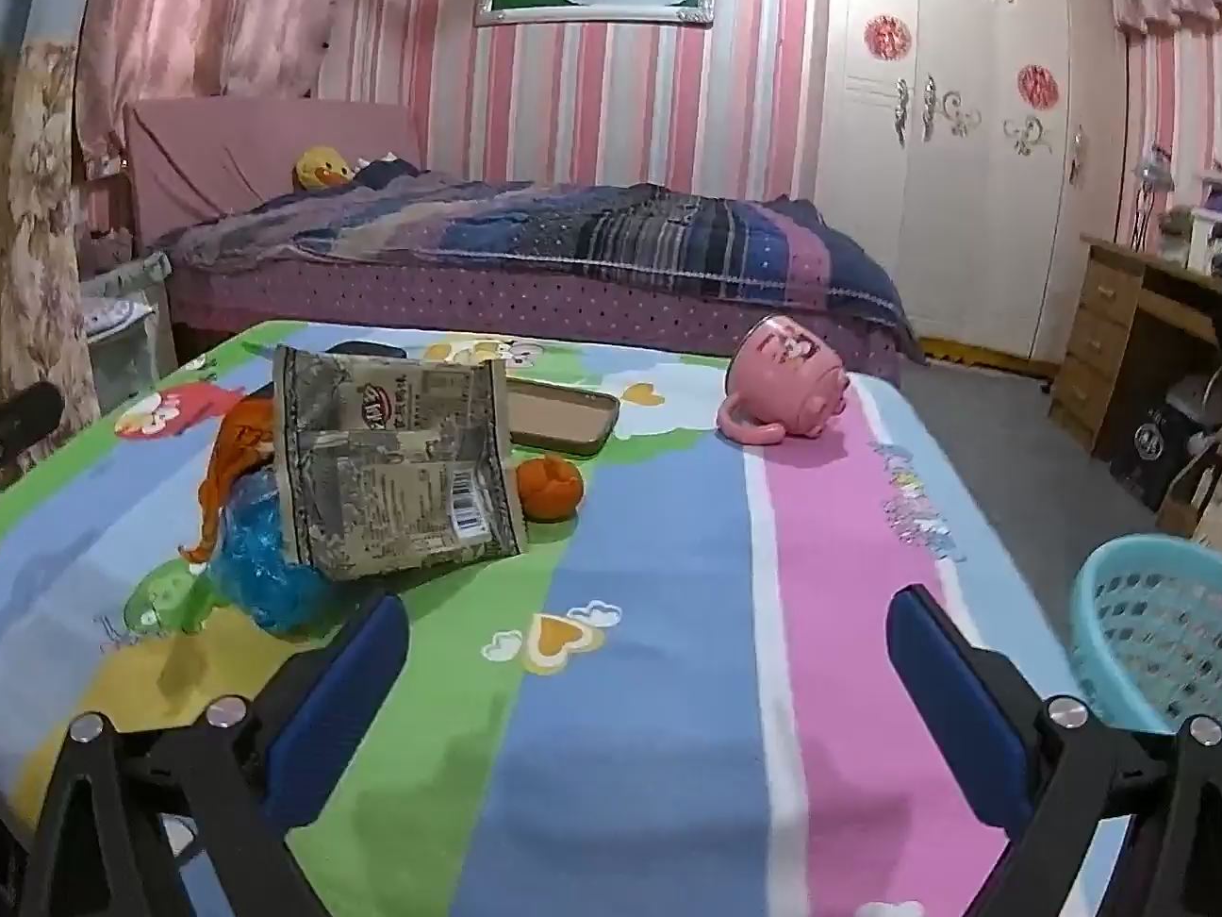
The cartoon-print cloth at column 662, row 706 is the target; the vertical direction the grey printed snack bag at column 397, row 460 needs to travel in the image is down.
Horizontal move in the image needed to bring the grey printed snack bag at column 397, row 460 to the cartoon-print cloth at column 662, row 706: right.
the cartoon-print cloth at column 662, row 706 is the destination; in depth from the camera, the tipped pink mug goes closer
